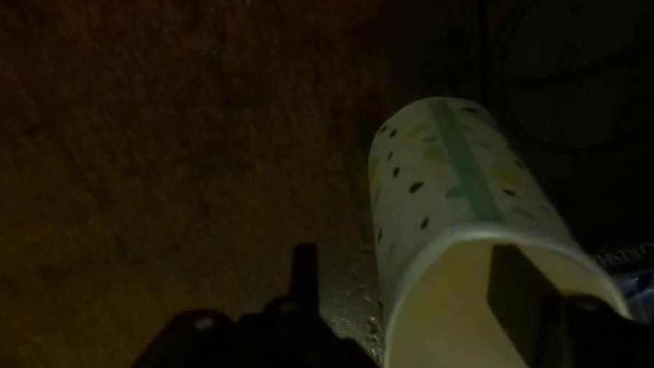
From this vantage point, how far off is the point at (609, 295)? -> 13.7cm
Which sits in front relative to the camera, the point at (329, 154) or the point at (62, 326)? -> the point at (329, 154)
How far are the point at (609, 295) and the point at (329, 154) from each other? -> 13.6cm
